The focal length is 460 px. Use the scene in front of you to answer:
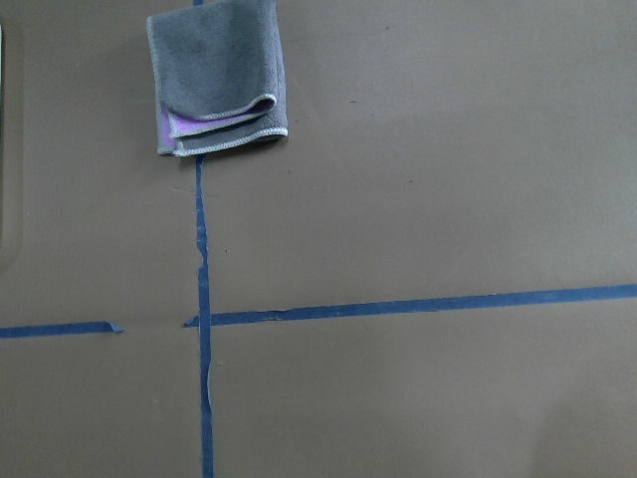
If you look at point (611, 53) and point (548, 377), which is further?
point (611, 53)

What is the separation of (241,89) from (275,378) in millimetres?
246

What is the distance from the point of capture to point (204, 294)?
395 mm

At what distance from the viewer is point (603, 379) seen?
1.131 feet

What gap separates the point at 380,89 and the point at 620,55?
19.6 centimetres

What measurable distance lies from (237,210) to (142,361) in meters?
0.152

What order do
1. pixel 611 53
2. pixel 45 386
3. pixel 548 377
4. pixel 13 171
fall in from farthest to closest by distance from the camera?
pixel 13 171 → pixel 45 386 → pixel 611 53 → pixel 548 377

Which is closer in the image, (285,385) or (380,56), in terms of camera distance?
(285,385)

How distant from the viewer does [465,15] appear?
397 mm

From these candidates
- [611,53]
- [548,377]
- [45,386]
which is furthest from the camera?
[45,386]

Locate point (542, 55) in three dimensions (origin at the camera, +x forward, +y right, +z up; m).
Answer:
(0.383, 0.186, 0.152)

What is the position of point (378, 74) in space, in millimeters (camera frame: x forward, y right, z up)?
(400, 51, 142)

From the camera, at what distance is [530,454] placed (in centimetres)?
34.4

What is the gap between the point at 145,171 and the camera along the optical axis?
417 mm

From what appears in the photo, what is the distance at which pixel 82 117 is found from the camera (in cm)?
43.4

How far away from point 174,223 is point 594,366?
359mm

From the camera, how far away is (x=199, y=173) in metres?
0.410

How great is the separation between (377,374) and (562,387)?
13.9 centimetres

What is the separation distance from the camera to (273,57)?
1.260 ft

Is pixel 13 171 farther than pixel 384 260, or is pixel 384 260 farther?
pixel 13 171

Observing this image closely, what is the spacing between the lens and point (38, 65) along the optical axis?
0.448 metres

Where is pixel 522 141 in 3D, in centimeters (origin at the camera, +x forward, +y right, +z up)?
(37.6, 16.5, 7.8)

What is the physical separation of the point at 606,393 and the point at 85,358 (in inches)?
16.66
